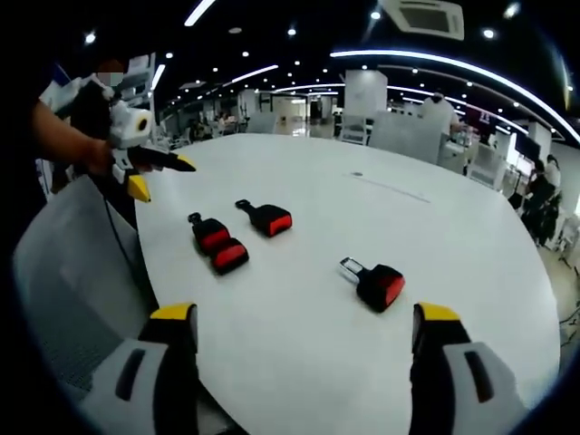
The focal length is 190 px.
Checking: how far is the spot at (232, 106) from the spot at (204, 242) (millimetres)?

Approx. 6995mm.

Checking: how far is the spot at (277, 193) from the spot at (295, 169) (millimetres)?

Approx. 216mm.

Checking: how far is the spot at (217, 99) from the spot at (263, 244) (millimetres)?

Approx. 7094mm.

